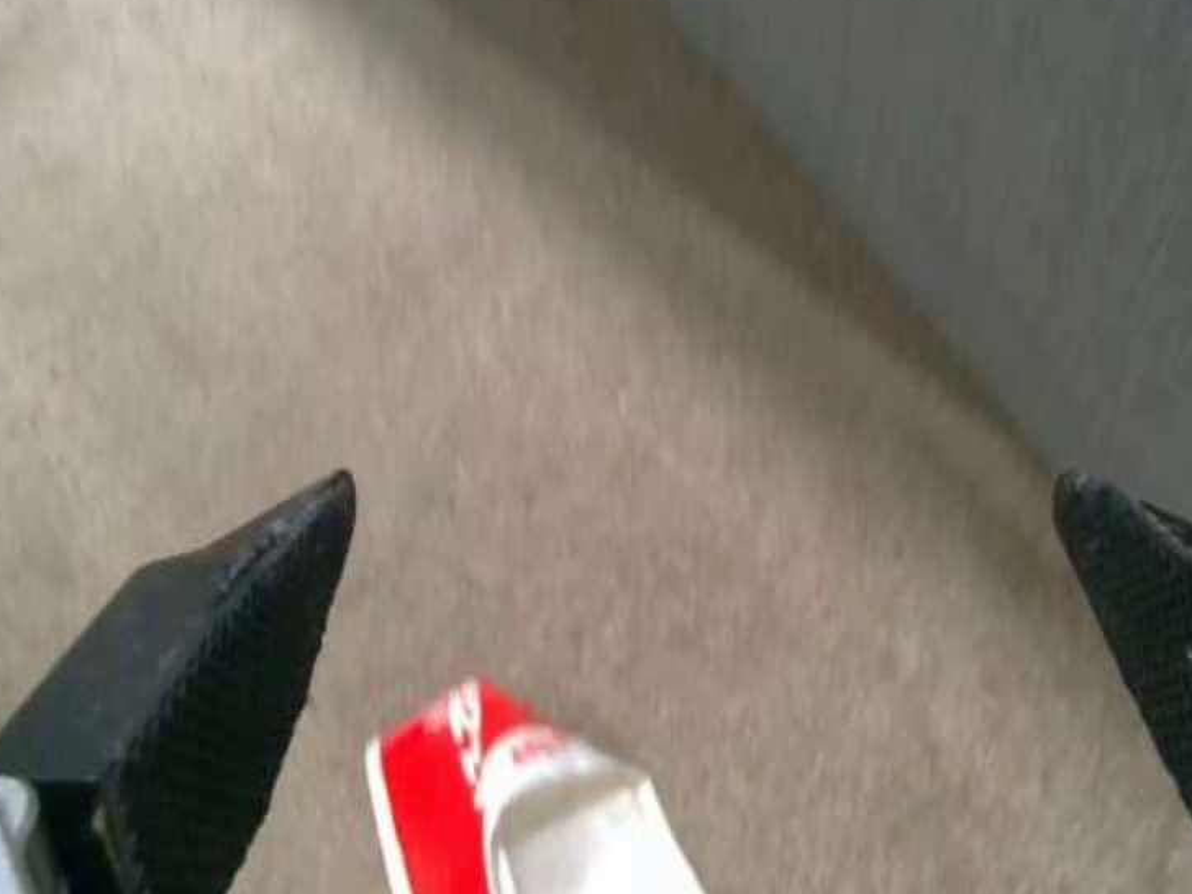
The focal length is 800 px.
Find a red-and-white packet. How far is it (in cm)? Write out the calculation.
Pixel: (546, 891)
Opposite edges: (380, 846), (675, 843)
Apparent size = sqrt((675 - 380)**2 + (846 - 843)**2) = 295 px
Real size ~ 11.0 cm
Distance from the camera = focal length * real size / apparent size = 800 * 11.0 / 295 = 29.8 cm
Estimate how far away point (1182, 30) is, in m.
0.226
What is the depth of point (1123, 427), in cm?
30.5
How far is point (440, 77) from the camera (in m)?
0.452
